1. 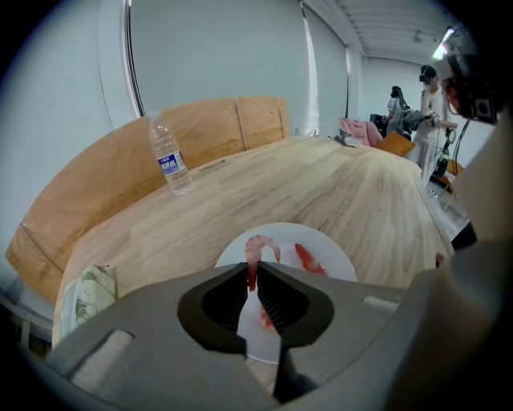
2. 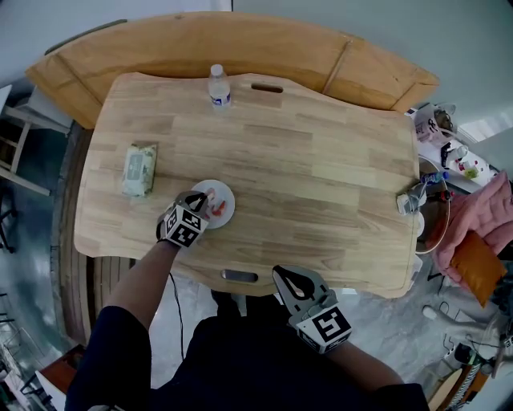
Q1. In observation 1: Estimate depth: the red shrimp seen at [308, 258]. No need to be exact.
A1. I'd estimate 127 millimetres.

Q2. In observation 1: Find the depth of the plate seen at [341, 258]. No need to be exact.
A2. Roughly 114 millimetres.

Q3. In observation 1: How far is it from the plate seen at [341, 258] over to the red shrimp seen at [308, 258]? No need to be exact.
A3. Close to 37 millimetres.

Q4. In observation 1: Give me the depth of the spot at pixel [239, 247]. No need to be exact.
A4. 155 millimetres.

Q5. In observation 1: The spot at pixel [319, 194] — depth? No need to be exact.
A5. 228 millimetres.

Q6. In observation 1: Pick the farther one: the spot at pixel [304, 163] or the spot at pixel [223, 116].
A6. The spot at pixel [223, 116] is the farther one.

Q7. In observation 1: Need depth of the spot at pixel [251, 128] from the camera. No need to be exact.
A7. 611 millimetres or so.

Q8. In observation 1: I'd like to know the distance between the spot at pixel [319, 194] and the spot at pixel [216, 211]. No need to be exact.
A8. It comes to 210 millimetres.

